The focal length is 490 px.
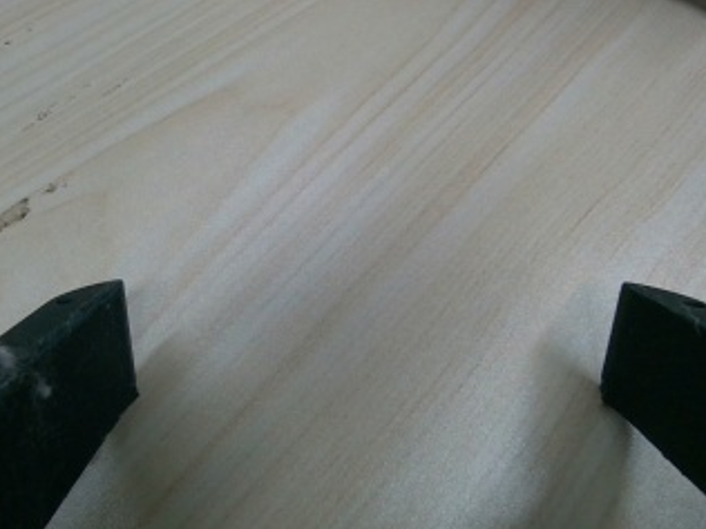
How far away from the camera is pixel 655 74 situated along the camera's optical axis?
14.2 cm

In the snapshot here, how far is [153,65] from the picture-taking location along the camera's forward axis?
13.6 cm

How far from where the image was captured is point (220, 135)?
12.6 cm

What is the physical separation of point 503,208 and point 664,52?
0.254 ft

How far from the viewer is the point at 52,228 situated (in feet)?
0.367

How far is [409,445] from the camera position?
9.5 centimetres

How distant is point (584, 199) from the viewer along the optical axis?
0.122 metres

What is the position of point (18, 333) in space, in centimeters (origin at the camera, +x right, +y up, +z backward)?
(-4.5, -0.9, -6.2)

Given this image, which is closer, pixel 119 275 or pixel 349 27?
pixel 119 275

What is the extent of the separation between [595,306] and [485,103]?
0.061 m

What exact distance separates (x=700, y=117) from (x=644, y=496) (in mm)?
101

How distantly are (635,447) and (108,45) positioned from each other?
0.168m

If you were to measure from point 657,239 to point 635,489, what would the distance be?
57 millimetres

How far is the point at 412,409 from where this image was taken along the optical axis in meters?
0.098

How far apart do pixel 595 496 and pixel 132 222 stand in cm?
11.4

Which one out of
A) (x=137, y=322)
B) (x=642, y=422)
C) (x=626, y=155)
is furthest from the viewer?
(x=626, y=155)

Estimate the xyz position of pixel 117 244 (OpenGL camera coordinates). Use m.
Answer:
(-0.055, 0.005, -0.111)

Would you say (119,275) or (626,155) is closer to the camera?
(119,275)

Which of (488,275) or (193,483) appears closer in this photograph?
(193,483)

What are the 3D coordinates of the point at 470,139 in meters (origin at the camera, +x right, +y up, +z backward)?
(0.030, 0.033, -0.129)

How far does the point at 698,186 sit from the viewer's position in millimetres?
125

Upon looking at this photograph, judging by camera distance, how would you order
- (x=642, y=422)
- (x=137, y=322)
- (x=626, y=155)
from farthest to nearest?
(x=626, y=155), (x=137, y=322), (x=642, y=422)

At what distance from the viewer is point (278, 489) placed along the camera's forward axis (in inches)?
3.54
